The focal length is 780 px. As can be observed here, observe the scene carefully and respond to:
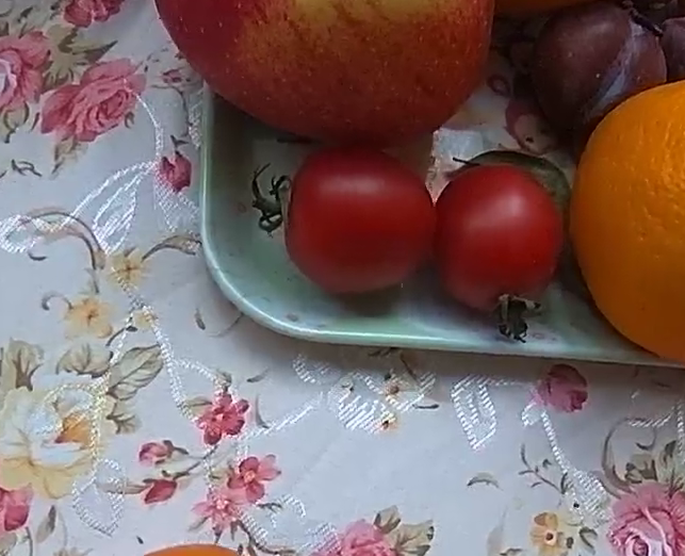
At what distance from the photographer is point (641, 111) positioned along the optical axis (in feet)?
0.563

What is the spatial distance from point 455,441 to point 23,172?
0.420 ft

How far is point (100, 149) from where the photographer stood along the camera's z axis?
0.198 meters

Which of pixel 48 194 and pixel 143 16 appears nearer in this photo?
pixel 48 194

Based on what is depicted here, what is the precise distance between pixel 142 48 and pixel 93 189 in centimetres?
4.5

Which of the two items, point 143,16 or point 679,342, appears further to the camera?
point 143,16

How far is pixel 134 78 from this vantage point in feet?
0.675

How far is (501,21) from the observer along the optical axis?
0.225m

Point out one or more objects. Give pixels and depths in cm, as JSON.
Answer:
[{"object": "pale green plate", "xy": [384, 325], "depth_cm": 18.8}]

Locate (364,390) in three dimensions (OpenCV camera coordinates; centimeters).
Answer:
(0.5, 2.7, 19.0)

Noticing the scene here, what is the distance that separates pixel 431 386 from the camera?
0.632 feet

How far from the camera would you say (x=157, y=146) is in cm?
19.6

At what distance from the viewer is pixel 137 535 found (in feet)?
0.557

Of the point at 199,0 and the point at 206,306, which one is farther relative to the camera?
the point at 206,306

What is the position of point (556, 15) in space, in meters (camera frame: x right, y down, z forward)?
(0.059, -0.072, 0.202)

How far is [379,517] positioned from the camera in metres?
0.180

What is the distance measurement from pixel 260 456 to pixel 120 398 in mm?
36

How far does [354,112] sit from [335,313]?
0.049 m
